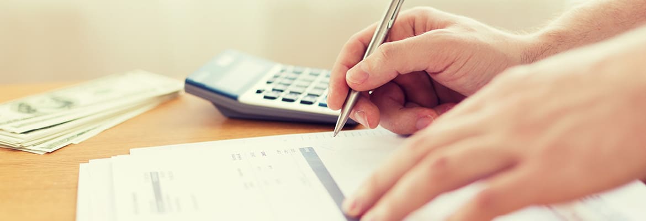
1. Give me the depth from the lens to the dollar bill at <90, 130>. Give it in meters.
Approximately 0.650m.
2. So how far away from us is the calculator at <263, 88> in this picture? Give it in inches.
Maybe 27.5in.
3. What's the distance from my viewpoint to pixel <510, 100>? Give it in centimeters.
43.4cm or so.
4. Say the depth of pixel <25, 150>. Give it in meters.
I'd estimate 0.605m.
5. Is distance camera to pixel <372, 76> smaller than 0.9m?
yes
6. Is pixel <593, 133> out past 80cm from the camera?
no
